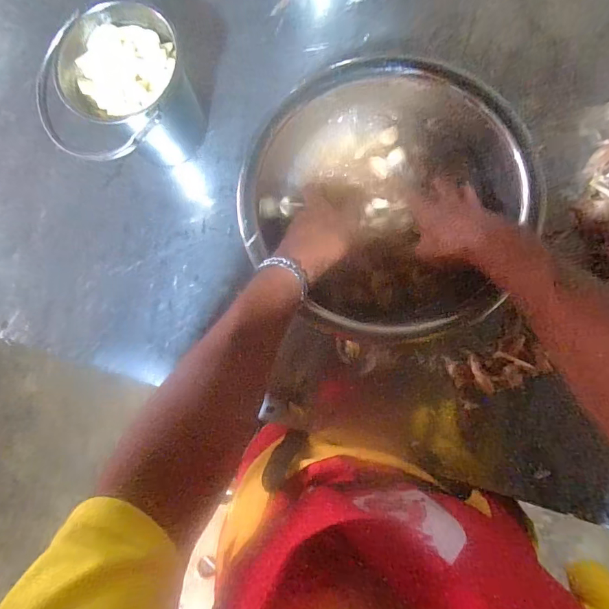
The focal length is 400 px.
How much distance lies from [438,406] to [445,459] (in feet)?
0.195

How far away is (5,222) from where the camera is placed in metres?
0.540

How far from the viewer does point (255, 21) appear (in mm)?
542

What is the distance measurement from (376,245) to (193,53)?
1.191 ft

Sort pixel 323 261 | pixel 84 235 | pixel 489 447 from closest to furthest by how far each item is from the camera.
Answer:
1. pixel 323 261
2. pixel 489 447
3. pixel 84 235

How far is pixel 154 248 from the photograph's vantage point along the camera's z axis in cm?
51.9

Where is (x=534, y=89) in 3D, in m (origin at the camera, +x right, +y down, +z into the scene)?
(0.288, -0.270, 0.512)

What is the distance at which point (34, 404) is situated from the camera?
0.563m

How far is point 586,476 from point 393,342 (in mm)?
252

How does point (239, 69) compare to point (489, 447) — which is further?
point (239, 69)

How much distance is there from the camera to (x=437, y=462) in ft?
1.531

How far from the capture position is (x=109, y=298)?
0.515 metres

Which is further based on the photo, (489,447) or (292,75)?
(292,75)

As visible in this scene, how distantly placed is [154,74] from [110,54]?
57mm

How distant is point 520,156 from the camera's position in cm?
39.9

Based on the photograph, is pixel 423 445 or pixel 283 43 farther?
pixel 283 43

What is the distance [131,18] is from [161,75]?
0.064 meters

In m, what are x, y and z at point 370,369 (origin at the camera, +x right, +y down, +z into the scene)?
(0.078, 0.077, 0.483)

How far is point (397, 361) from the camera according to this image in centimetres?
48.2

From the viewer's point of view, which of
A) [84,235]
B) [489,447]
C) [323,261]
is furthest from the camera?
[84,235]

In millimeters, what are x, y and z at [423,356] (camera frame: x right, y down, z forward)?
(140, 62, 482)

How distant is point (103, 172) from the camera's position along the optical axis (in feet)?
1.728

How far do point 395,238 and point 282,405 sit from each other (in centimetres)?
23.9
